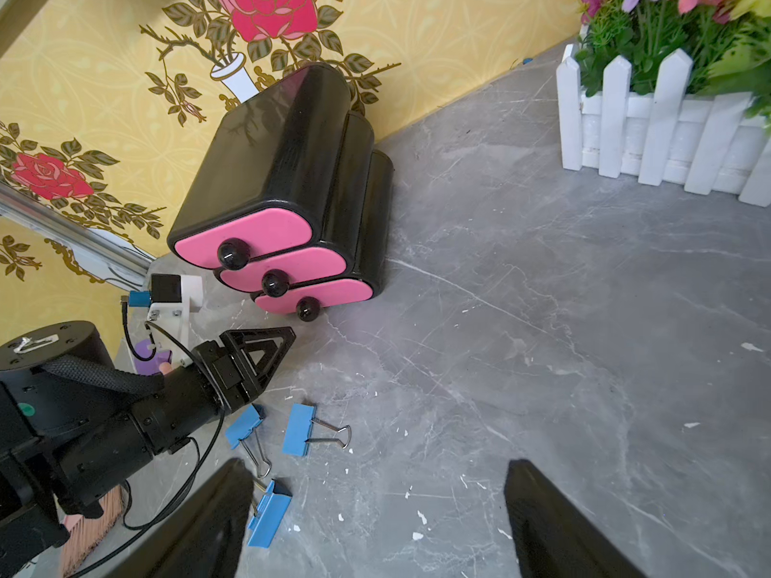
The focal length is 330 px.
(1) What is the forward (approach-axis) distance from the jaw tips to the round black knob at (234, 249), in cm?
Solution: 24.5
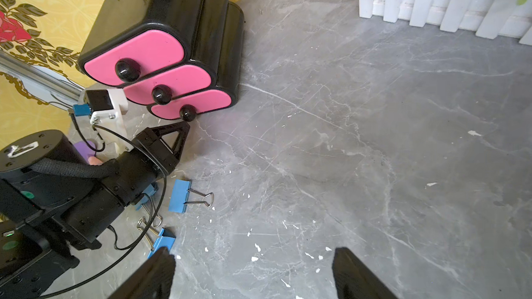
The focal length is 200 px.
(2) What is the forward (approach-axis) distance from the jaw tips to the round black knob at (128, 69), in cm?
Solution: 22.6
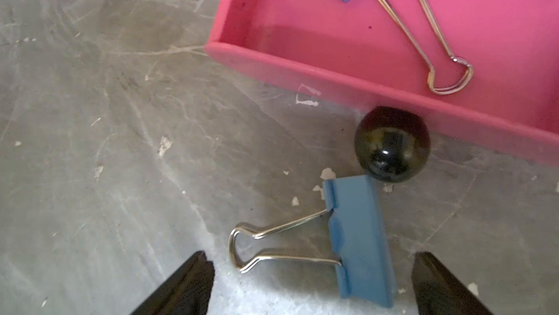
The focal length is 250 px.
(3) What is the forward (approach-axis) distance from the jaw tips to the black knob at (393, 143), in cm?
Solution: 2.2
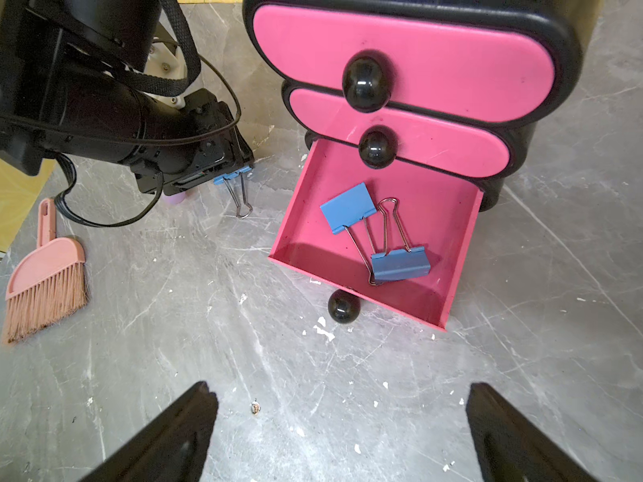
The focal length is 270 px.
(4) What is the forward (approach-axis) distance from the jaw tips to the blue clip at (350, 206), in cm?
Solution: 20.2
